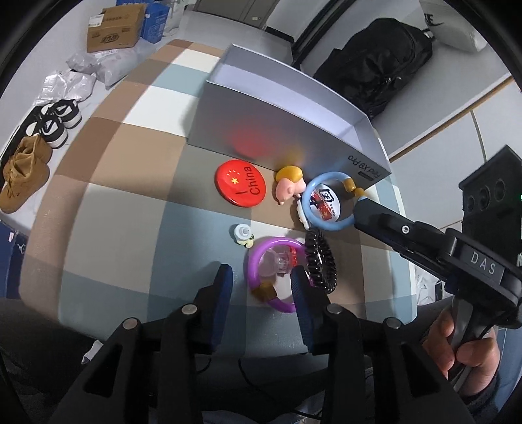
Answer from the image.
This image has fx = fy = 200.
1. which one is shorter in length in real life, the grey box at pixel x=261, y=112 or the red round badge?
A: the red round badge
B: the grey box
A
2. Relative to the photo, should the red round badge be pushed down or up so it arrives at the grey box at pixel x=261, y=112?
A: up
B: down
A
